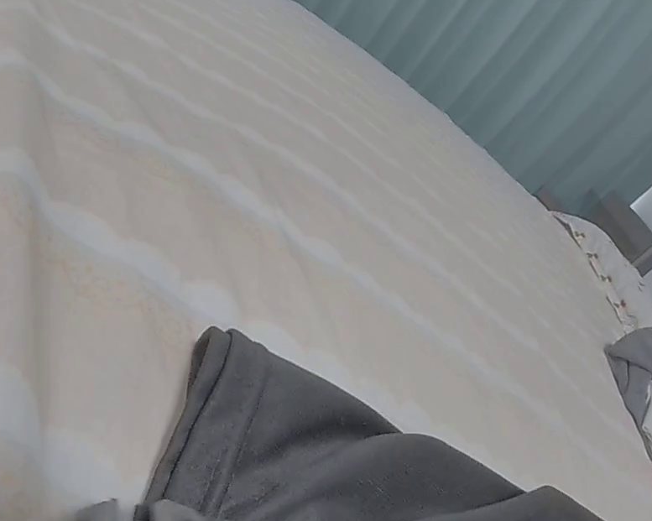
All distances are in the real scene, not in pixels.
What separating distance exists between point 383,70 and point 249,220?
3.212 ft

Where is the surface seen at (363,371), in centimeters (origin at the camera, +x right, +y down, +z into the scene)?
(1.8, 4.8, 20.0)

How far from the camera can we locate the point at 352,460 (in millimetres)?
147

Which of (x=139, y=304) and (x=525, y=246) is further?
(x=525, y=246)

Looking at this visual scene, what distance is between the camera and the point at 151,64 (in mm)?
265

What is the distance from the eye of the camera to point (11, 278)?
100 mm

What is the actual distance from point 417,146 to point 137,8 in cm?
41.2

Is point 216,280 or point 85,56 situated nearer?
point 216,280

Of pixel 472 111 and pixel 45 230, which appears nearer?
pixel 45 230

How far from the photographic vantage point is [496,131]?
168.9 cm

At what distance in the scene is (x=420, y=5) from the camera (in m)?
1.415

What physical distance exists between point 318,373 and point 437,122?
0.920m

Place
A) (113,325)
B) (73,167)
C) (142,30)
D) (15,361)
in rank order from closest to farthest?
1. (15,361)
2. (113,325)
3. (73,167)
4. (142,30)

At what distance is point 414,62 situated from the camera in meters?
1.530

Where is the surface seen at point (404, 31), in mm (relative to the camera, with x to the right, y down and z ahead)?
(308, -753, 1466)

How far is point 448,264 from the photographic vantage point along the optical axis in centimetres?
37.7

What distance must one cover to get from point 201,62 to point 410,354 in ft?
0.856

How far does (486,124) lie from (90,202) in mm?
1744

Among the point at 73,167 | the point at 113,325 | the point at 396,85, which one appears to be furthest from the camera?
the point at 396,85

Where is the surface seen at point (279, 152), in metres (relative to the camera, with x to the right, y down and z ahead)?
(-0.028, -0.071, 0.291)

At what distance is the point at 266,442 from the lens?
0.426 ft

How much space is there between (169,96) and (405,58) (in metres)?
1.454

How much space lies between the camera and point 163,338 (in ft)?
0.432
